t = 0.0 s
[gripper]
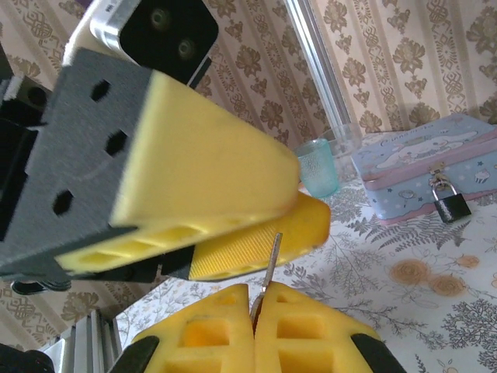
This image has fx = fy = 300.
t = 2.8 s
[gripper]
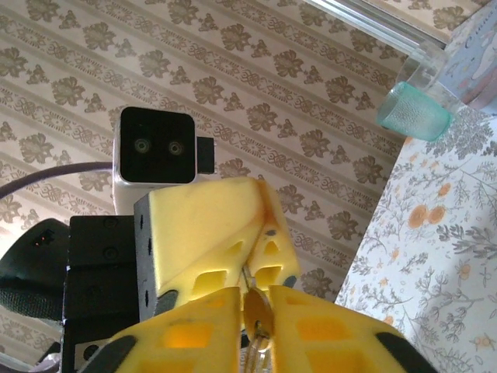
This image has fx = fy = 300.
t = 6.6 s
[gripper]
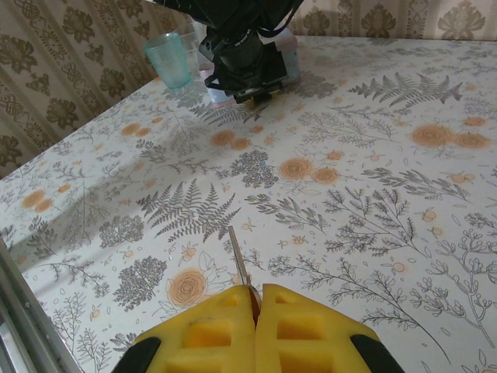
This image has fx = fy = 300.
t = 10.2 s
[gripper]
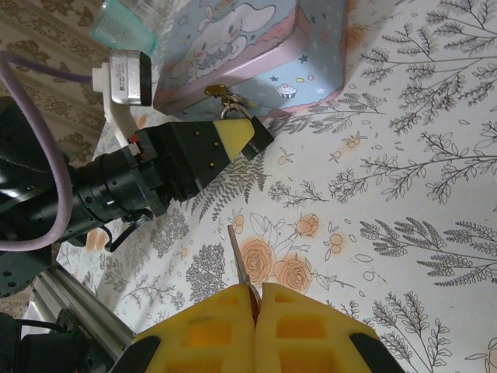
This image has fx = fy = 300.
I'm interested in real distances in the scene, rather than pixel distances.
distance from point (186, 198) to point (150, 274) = 14.4 cm
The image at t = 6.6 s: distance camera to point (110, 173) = 49.2 cm
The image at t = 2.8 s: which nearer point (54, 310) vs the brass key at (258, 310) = the brass key at (258, 310)
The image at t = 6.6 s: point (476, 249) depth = 26.4 cm
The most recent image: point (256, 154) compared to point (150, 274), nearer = point (256, 154)
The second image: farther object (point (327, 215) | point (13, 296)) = point (327, 215)
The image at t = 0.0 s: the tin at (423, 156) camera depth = 39.6 cm
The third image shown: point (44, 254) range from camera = 39.7 cm
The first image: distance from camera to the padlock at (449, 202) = 37.3 cm
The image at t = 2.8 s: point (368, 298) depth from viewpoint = 48.6 cm
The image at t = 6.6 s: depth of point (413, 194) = 32.0 cm
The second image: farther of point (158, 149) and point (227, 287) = point (158, 149)
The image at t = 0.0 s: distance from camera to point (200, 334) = 7.2 cm
